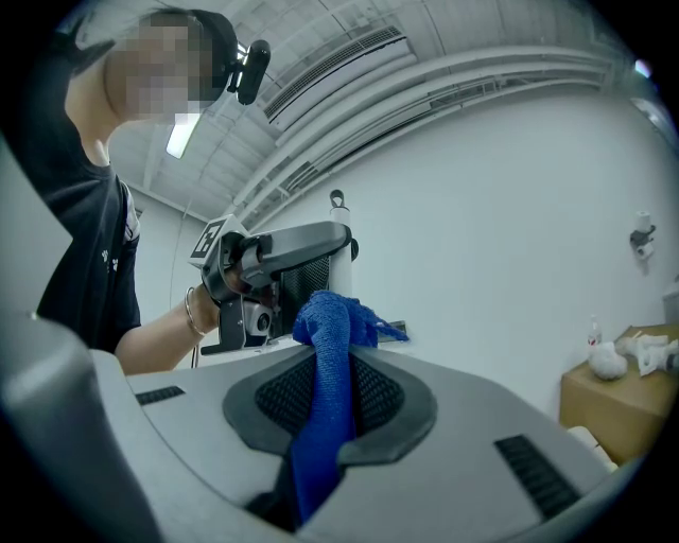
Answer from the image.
The handle @ (342, 260) or pixel (357, 266): which one is farther away from the camera? -> pixel (357, 266)
Compute the depth of the cloth @ (326, 371) in camera coordinates. Give it in inches. -> about 3.4 in
Which has the larger depth value, pixel (243, 213) or pixel (422, 270)? -> pixel (243, 213)
Tell me how far into the scene pixel (295, 212) sits, measured from the camera. Give it in inches. -> about 68.8 in
Distance of pixel (383, 274) from camera < 60 in? Answer yes or no. -> yes
Estimate the camera's range to pixel (302, 135). Give it in inches. -> about 43.9 in
